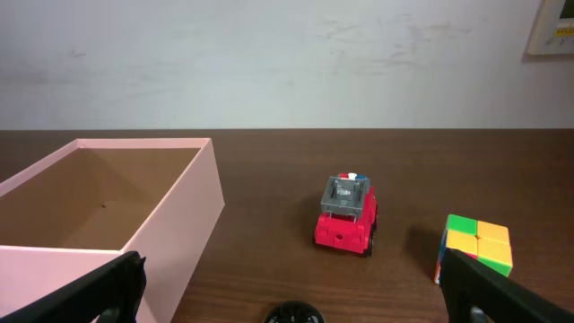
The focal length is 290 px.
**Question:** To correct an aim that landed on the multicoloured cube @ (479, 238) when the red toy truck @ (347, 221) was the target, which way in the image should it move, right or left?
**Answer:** left

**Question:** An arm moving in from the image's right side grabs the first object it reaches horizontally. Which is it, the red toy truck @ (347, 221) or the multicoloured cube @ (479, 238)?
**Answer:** the multicoloured cube

